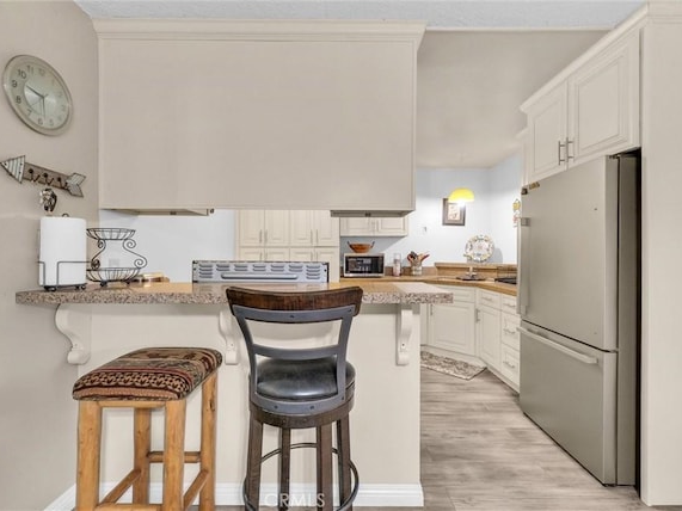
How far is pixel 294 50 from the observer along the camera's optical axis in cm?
184

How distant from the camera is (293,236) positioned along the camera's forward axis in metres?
4.07

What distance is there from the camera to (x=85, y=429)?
1.15 metres

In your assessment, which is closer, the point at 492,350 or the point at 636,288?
the point at 636,288

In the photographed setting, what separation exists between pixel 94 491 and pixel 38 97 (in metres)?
1.51

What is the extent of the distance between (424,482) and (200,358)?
134 cm

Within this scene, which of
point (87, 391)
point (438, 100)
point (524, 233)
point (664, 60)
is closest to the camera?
point (87, 391)

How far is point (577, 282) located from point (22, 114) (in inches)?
104

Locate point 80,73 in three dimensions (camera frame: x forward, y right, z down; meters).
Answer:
(1.71, -1.24, -0.86)

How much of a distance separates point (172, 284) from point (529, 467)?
6.99 feet

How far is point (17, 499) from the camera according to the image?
1.40 meters

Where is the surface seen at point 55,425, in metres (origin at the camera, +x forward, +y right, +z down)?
(1.58, -1.25, 0.75)

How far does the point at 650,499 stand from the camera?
1.68 meters

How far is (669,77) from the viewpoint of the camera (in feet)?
5.39

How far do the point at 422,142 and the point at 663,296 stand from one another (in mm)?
2727

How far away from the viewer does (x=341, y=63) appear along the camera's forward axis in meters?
1.84

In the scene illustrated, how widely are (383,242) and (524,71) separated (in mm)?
2738

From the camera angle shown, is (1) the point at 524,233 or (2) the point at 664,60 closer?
(2) the point at 664,60

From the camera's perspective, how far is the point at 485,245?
15.4 ft

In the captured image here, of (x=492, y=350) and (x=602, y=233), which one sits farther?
(x=492, y=350)

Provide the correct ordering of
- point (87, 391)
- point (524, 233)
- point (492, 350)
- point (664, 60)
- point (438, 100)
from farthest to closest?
1. point (492, 350)
2. point (438, 100)
3. point (524, 233)
4. point (664, 60)
5. point (87, 391)

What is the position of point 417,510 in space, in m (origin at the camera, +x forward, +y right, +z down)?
(1.64, 0.35, 1.16)

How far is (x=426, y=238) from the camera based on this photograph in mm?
4955
